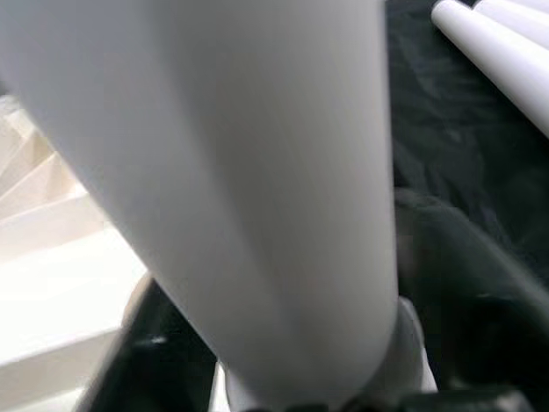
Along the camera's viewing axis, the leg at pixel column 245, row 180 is 4.7cm out.
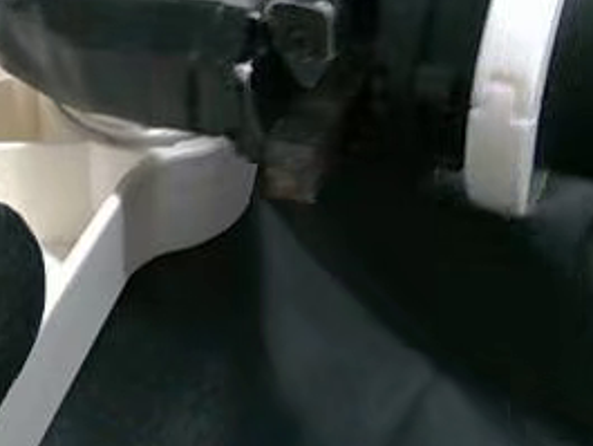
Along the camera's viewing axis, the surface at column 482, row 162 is 13.9cm out.
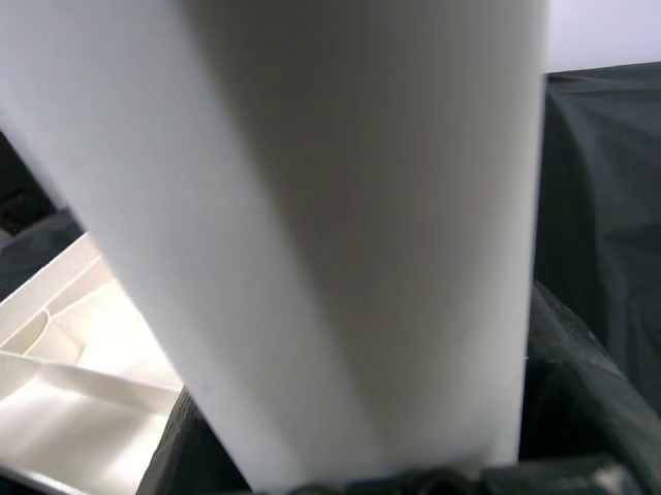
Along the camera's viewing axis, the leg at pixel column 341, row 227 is 4.8cm out.
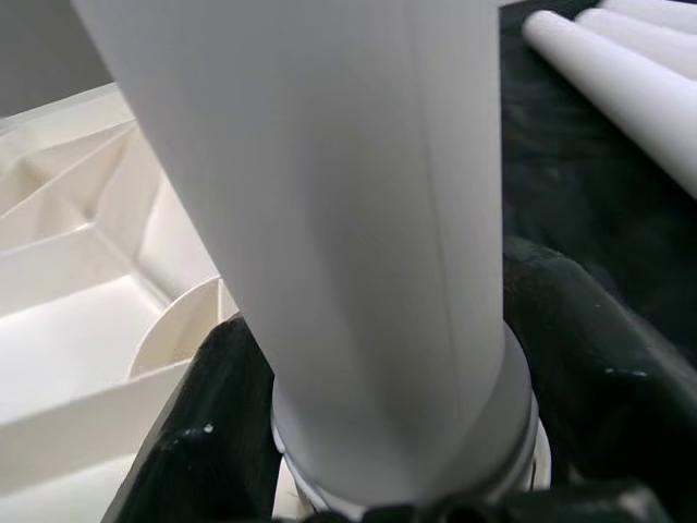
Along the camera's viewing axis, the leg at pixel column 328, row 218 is 4.8cm out.
